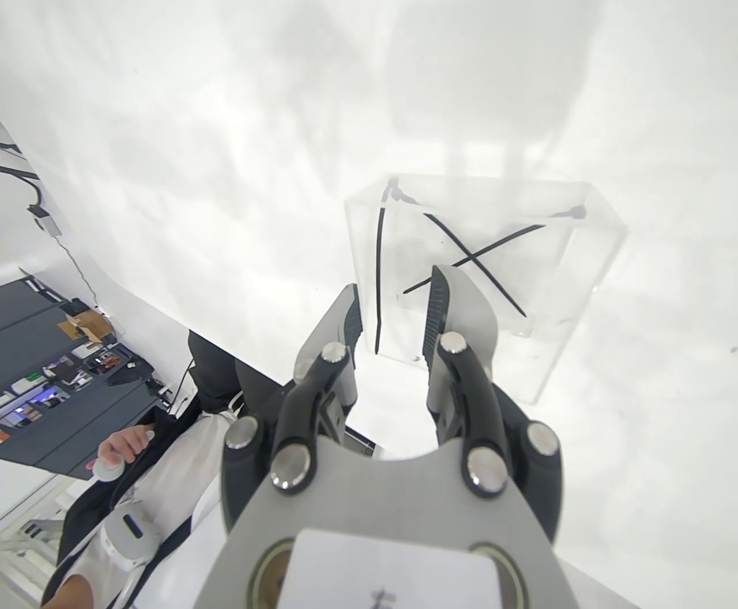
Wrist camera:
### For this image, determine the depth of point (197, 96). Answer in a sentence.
Point (197, 96) lies at roughly 5.9 in from the camera.

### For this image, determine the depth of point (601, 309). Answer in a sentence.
Point (601, 309) lies at roughly 5.0 in from the camera.

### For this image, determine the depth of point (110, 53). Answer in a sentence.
Point (110, 53) lies at roughly 6.1 in from the camera.

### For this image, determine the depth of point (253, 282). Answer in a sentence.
Point (253, 282) lies at roughly 9.4 in from the camera.

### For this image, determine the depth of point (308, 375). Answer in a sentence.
Point (308, 375) lies at roughly 3.2 in from the camera.

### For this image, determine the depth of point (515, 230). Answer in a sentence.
Point (515, 230) lies at roughly 4.8 in from the camera.

